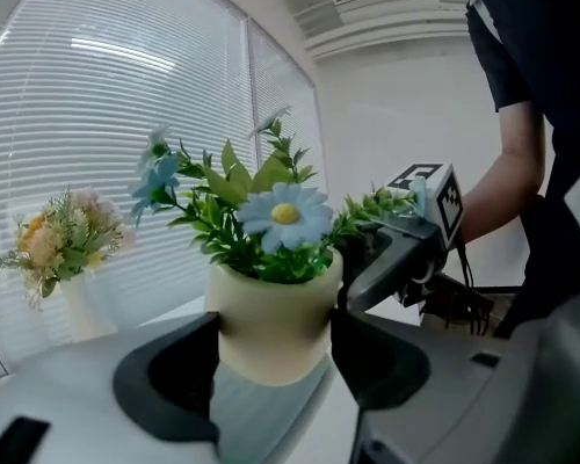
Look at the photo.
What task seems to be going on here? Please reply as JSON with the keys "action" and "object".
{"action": "gripping or moving", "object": "small potted plant with flowers"}

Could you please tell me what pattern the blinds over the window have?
Thin horizontal slats

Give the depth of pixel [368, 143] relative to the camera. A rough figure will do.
148 cm.

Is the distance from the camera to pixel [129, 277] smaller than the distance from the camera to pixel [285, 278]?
No.

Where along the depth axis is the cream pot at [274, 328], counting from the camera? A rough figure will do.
8 cm.

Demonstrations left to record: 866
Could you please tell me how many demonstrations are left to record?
866 demonstrations

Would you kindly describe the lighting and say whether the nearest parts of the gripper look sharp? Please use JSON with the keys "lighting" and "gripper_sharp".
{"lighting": "bright indoor light", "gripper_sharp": false}

